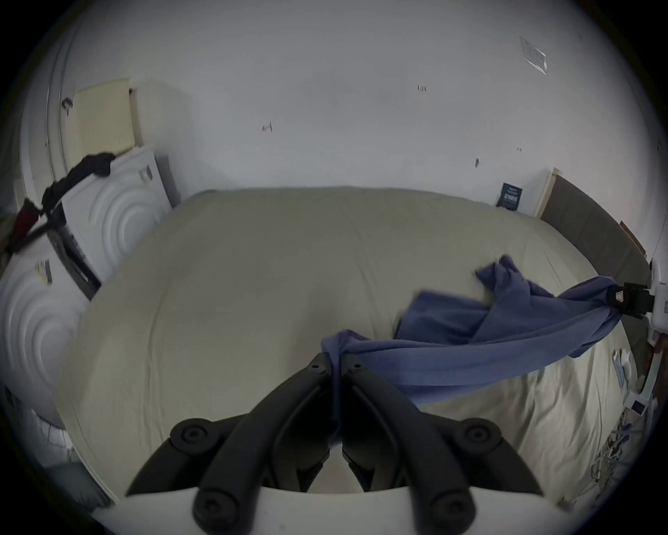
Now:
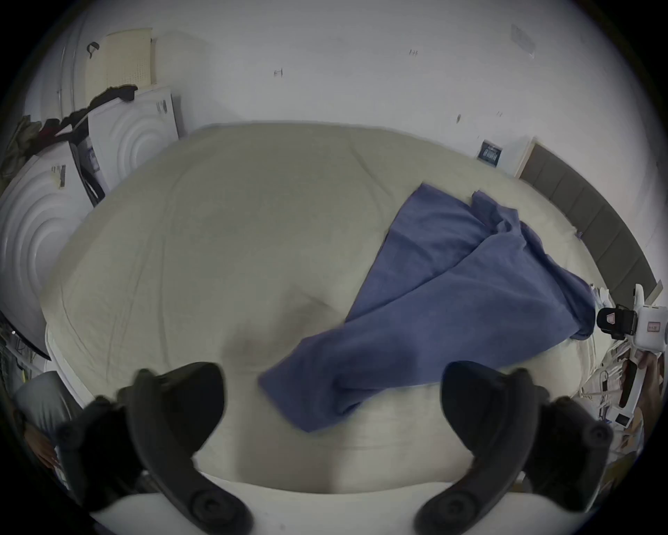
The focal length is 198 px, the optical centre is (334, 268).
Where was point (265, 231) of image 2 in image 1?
hidden
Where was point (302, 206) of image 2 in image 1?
hidden
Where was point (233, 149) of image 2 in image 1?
[221, 245]
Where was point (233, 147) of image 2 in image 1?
[221, 239]
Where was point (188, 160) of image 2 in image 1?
[171, 260]
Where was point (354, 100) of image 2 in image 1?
[360, 155]
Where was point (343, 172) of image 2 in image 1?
[356, 305]
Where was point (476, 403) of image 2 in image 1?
on the gripper
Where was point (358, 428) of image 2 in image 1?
out of view
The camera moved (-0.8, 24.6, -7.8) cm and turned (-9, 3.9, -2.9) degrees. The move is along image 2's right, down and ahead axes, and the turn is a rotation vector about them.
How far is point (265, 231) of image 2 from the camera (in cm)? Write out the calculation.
In image 1: hidden, so can't triangulate
Estimated depth ≈ 26.9 cm
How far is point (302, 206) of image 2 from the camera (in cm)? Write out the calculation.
In image 1: hidden, so can't triangulate
Estimated depth ≈ 32.1 cm
